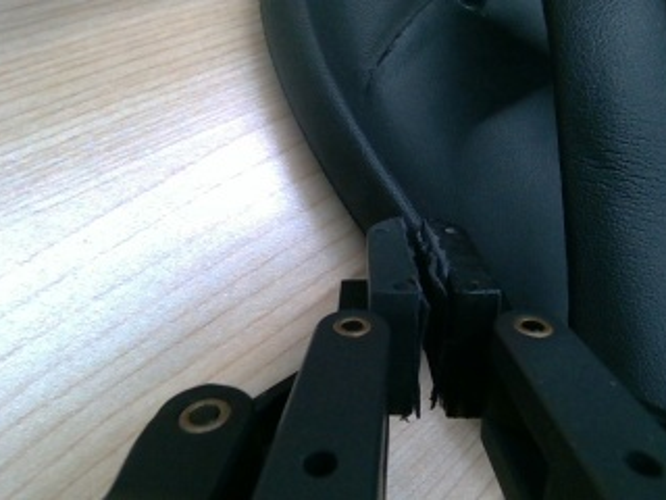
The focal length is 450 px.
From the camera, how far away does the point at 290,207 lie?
12.4cm

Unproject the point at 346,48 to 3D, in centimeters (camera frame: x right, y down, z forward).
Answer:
(0.3, -4.9, 11.0)

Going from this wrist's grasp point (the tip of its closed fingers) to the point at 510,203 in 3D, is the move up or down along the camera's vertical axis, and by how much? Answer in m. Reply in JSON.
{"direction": "up", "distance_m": 0.019}

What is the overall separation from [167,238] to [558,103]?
0.096 m

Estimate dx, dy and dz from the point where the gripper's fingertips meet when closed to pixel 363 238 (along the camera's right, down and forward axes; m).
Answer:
(-0.010, -0.010, 0.016)

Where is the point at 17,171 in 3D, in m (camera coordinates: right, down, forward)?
(-0.072, -0.018, 0.109)

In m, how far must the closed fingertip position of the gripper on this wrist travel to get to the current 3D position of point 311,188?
0.037

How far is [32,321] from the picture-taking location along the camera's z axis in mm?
104

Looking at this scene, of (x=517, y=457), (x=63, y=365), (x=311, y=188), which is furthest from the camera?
(x=311, y=188)

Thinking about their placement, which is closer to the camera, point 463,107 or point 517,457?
point 517,457

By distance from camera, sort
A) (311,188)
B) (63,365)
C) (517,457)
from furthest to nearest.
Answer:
(311,188) → (63,365) → (517,457)

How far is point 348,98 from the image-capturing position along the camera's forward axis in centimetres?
10.3

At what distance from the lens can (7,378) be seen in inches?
3.96

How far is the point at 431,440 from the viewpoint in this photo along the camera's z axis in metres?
0.121

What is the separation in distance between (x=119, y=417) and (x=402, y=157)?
0.089 metres

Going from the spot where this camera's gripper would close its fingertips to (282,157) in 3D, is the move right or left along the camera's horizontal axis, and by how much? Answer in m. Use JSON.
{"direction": "left", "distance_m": 0.033}

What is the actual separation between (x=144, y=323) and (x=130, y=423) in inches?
0.88

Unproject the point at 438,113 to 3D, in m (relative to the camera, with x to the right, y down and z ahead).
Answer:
(0.029, -0.038, 0.123)

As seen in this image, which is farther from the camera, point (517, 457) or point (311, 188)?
point (311, 188)

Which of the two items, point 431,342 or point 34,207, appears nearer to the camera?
point 431,342

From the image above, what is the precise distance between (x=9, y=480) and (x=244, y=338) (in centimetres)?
5.4

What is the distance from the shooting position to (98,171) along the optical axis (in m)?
0.113

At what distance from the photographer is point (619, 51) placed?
8.7cm

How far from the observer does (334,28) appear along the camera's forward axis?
0.108 m

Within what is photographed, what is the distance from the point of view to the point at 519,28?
144 millimetres

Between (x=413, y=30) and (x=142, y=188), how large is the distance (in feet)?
0.275
